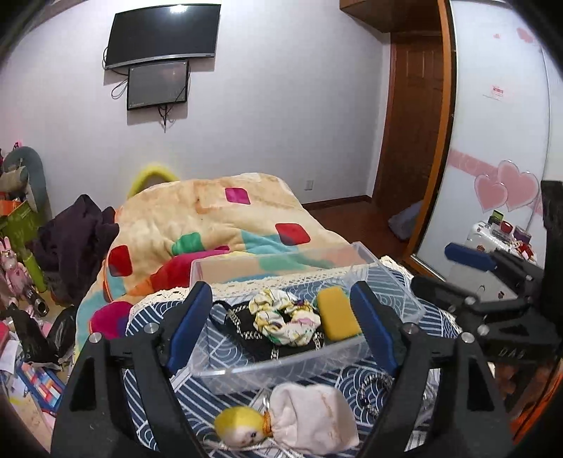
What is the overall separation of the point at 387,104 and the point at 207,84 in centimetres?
175.7

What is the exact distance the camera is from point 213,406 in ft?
0.52

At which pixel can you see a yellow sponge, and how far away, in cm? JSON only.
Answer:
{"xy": [338, 314], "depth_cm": 22.4}

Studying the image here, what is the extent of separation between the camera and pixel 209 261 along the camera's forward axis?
0.28 metres

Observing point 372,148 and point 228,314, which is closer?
point 228,314

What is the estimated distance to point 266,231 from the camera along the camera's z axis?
0.61 metres

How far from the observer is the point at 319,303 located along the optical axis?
239mm

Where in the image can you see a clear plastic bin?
(394,284)

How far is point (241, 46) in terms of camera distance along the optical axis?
1.07m

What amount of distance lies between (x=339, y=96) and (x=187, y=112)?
4.190ft

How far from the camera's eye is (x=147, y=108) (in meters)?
1.01

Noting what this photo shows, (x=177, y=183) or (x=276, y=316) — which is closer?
(x=276, y=316)

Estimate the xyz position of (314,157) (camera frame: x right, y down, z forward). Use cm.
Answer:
(28.9, -61.6, 180.8)

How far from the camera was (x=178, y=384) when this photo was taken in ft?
0.56

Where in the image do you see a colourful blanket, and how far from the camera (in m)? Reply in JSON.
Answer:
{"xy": [218, 226], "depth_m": 0.590}

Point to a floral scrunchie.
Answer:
(282, 314)

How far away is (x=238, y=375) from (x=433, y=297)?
0.517 ft

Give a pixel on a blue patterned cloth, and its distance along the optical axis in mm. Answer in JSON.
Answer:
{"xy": [225, 398], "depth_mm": 169}

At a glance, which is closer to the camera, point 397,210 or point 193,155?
point 193,155

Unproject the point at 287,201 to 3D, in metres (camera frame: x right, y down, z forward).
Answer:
(0.022, -0.102, 0.828)

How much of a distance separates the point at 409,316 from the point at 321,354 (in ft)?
0.38

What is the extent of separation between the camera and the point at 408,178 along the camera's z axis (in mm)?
1810
